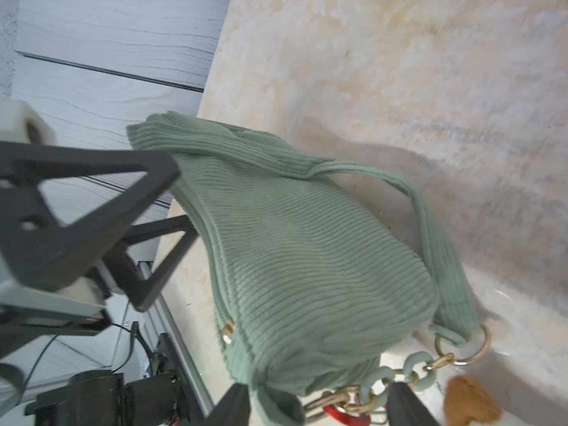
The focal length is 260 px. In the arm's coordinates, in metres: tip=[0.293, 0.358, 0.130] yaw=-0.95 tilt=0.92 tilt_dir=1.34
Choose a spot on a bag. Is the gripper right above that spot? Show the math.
Bag: pixel (312, 252)
Going straight down, the gripper lands at: (427, 340)
Offset right in the image ≈ -0.029 m
Offset up in the image ≈ 0.049 m
Image right, in the arm's axes = (cos(yaw), sin(yaw)) = (cos(-0.95), sin(-0.95)) = (0.582, -0.813)
Image up, in the arm's axes = (-sin(yaw), cos(yaw)) = (0.813, 0.582)
Move = offset right · image right + offset up · image up = -0.029 · (0.582, -0.813) + 0.049 · (0.813, 0.582) = (0.023, 0.052) m
New position = tip + move = (0.293, 0.358) + (0.023, 0.052) = (0.316, 0.410) m
Distance to move = √(0.023² + 0.052²) = 0.057 m
Lined up (within 0.02 m)? 0.057 ≥ 0.02, so no
